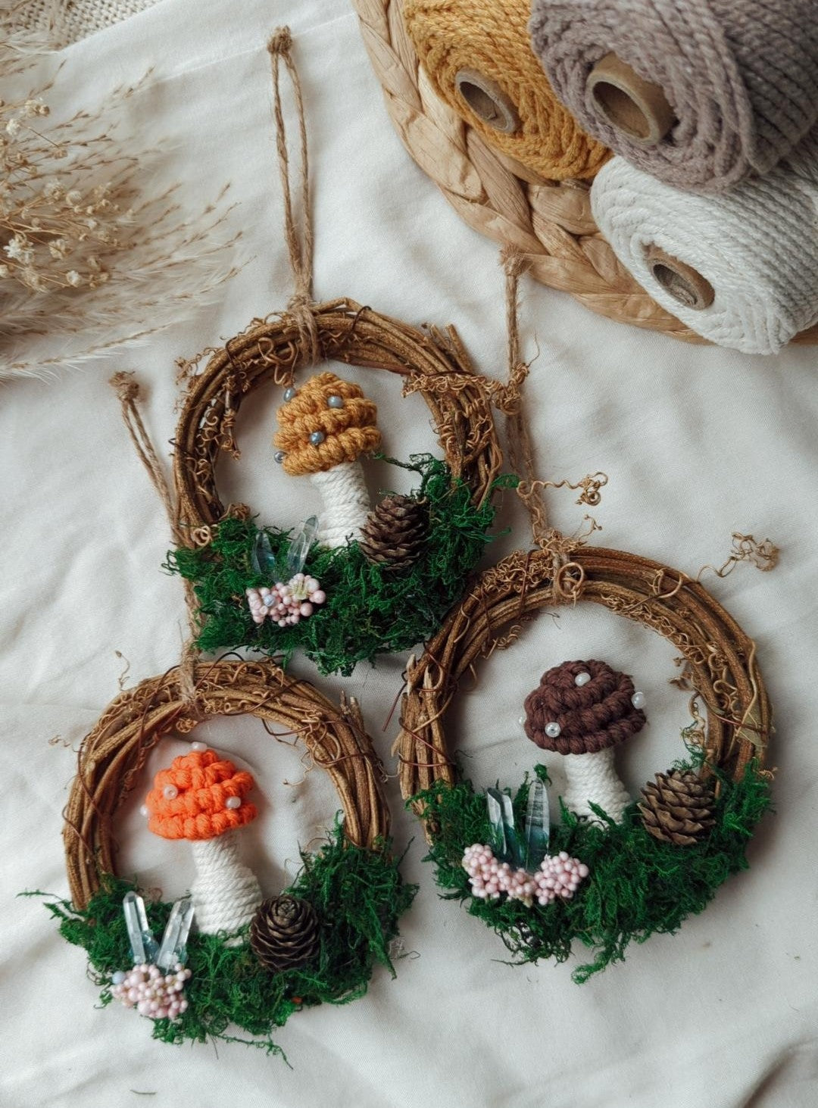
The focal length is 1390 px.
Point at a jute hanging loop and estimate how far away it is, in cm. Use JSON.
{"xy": [291, 229], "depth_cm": 61.7}
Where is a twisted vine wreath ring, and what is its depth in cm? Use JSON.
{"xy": [327, 444], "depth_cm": 57.9}
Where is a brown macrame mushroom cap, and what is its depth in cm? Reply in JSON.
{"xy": [582, 710], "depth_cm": 56.8}
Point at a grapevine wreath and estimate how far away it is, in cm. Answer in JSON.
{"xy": [584, 722], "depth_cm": 56.4}
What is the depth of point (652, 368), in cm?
60.6
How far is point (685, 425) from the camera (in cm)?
60.4
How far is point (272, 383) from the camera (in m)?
0.618
